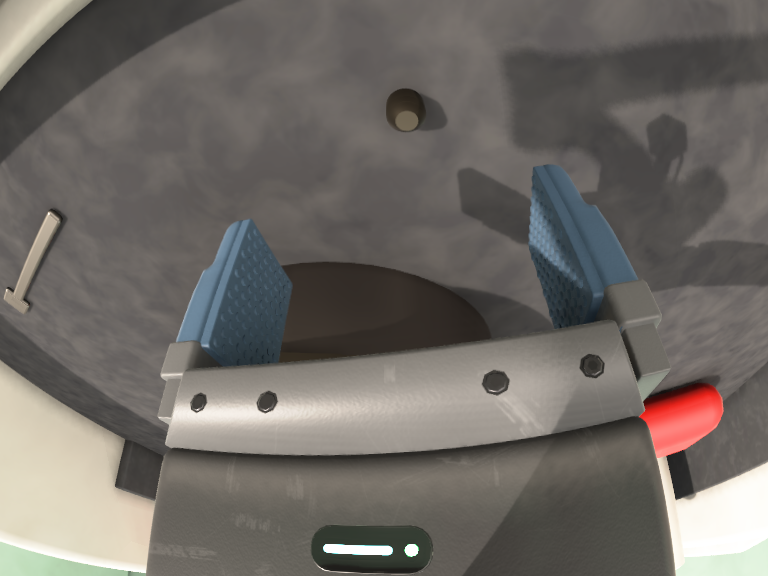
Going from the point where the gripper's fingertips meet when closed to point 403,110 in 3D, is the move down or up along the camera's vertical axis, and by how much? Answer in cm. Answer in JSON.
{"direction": "up", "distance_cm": 7.3}

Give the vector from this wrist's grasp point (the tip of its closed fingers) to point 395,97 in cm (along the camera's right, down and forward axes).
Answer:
(0.2, -8.3, 5.5)

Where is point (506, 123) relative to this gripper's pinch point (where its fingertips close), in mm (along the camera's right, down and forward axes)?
(70, -80, 75)

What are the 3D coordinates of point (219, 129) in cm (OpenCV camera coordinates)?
(-10.4, -10.0, 20.6)

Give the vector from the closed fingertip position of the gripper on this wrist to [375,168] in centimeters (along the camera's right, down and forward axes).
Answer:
(-1.0, -5.7, 10.4)

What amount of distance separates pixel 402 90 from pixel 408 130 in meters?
0.03

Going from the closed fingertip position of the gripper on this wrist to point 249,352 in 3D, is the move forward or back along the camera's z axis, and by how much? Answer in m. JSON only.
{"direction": "back", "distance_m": 0.019}

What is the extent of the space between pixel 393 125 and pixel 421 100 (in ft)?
0.07

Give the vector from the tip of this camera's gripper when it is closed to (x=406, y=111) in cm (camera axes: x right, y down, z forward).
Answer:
(0.7, -7.2, 5.1)

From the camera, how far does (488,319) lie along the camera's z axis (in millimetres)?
365

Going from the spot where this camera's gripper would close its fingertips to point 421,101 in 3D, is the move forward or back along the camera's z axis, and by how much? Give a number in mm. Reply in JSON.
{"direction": "forward", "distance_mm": 57}

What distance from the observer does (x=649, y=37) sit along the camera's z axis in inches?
5.77

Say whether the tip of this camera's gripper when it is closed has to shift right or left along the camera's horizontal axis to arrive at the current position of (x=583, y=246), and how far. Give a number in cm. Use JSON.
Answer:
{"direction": "right", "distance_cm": 4.5}

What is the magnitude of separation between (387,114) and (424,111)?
2.0 centimetres

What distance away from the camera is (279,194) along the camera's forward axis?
0.816 ft

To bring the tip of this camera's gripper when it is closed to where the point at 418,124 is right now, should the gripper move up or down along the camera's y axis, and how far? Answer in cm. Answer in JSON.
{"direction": "up", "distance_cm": 6.8}

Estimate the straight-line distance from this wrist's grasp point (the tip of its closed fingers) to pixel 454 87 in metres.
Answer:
0.12

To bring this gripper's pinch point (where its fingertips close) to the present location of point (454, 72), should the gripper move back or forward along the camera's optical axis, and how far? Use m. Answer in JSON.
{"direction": "forward", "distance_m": 0.052}

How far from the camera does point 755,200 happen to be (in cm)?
22.4

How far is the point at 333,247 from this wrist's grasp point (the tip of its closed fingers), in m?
0.17
